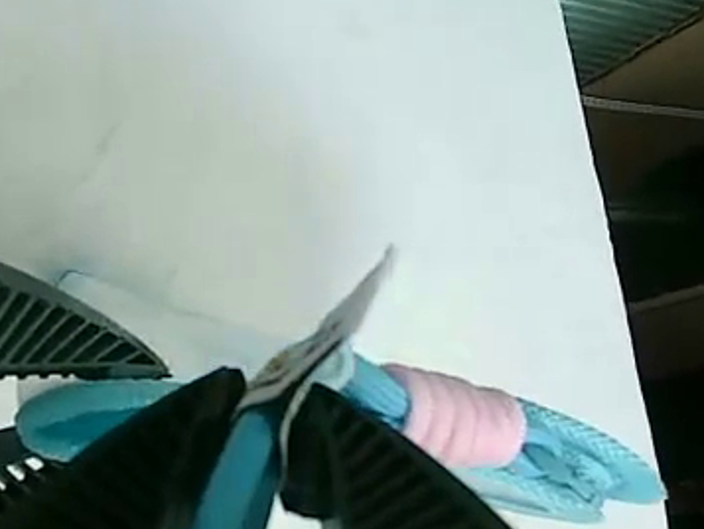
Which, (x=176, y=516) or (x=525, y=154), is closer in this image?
(x=176, y=516)

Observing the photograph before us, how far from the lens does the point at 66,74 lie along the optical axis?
14.90 inches

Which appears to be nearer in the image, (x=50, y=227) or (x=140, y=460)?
(x=140, y=460)

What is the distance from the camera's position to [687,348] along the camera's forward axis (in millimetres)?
1561

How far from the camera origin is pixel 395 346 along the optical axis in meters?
0.44

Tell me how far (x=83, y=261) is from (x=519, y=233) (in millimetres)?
256

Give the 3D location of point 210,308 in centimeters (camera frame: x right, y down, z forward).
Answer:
(-6.2, 2.0, 38.8)

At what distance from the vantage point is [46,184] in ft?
1.18

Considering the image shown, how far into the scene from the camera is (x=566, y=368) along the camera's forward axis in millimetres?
505

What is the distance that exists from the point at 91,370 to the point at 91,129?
0.23 meters

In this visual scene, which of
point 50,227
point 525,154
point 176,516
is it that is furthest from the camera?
point 525,154

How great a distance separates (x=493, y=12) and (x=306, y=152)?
0.18 metres

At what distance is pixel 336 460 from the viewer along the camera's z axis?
0.12 metres

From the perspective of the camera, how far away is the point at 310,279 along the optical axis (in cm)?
42.2

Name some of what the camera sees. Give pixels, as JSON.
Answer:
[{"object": "small white tag", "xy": [338, 322]}]

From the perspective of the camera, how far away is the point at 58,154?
367 millimetres

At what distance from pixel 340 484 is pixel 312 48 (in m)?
0.38

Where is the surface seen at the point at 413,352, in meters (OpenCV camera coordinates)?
(0.031, 0.044, 0.446)
